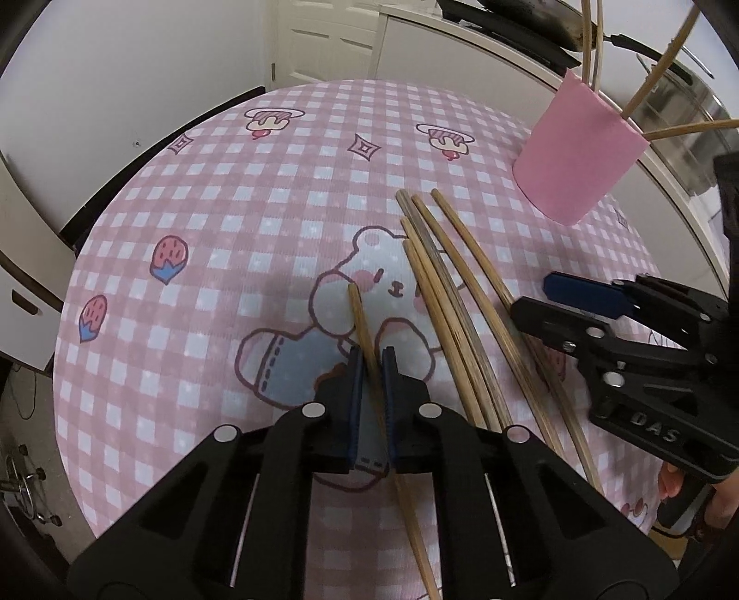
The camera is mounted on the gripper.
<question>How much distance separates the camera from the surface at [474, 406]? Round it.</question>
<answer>It's about 12cm away.</answer>
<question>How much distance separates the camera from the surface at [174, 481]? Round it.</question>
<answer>Depth: 4cm.</answer>
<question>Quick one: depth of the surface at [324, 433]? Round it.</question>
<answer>Approximately 7cm.</answer>
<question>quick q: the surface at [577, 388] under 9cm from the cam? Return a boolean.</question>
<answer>False</answer>
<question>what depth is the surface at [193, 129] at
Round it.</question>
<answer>18cm or so.</answer>
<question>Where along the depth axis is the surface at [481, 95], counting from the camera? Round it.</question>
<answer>Close to 37cm.</answer>
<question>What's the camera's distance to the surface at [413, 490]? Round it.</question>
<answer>The surface at [413, 490] sits about 10cm away.</answer>
